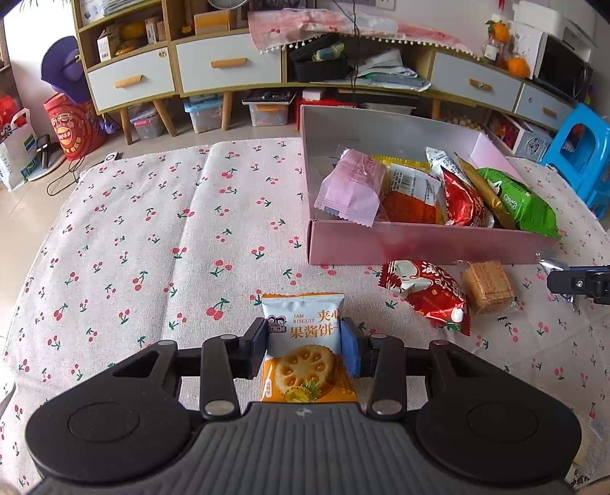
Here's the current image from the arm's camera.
Say the depth of pixel <403, 269>. Answer in centimeters.

17.2 cm, roughly.

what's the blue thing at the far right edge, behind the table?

a blue plastic stool

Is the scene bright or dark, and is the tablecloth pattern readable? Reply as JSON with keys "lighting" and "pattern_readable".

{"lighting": "bright", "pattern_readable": true}

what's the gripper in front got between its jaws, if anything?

It has an orange and white snack packet with a biscuit pictured on it between its jaws.

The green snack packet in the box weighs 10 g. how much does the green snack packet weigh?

The green snack packet weighs 10 g.

